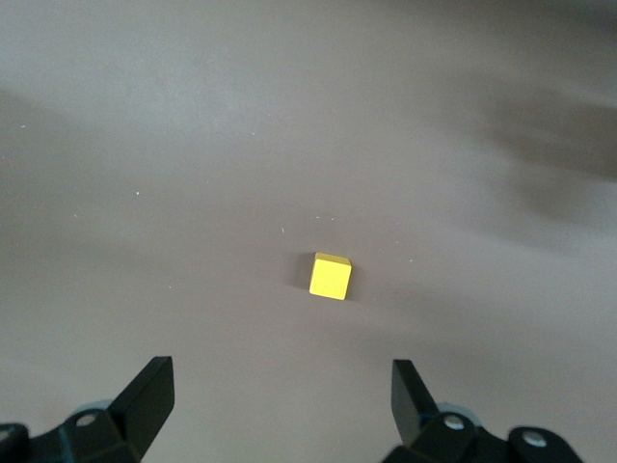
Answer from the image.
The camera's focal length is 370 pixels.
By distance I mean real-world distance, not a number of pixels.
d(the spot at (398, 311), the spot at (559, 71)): 40 centimetres.
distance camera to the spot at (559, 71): 50 centimetres.
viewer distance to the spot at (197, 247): 55 centimetres.
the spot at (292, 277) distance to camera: 56 centimetres.
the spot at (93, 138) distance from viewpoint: 54 centimetres.
